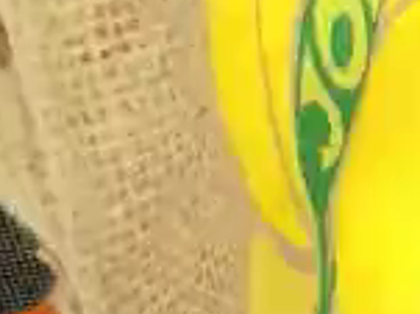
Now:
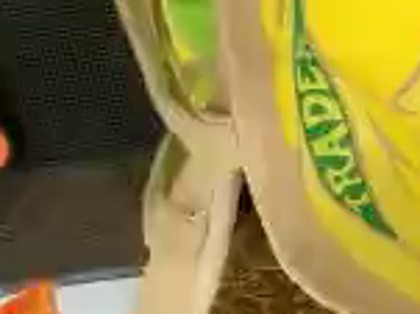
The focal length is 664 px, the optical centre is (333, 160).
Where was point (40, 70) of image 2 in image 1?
out of view
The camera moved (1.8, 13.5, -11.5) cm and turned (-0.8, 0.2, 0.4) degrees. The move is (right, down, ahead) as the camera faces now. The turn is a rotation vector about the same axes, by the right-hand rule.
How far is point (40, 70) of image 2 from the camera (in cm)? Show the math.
Match in image 1: out of view, so can't triangulate
Estimated depth ≈ 52.6 cm
